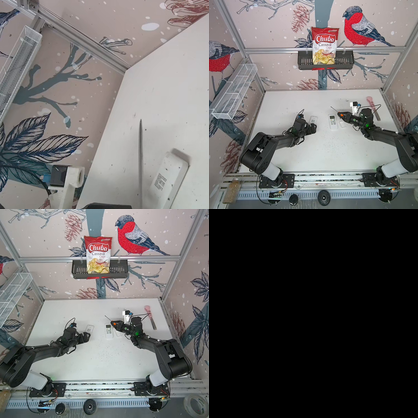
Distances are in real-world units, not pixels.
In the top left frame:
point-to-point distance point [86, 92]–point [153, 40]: 13.1 inches
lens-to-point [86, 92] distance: 32.1 inches
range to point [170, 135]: 13.6 inches
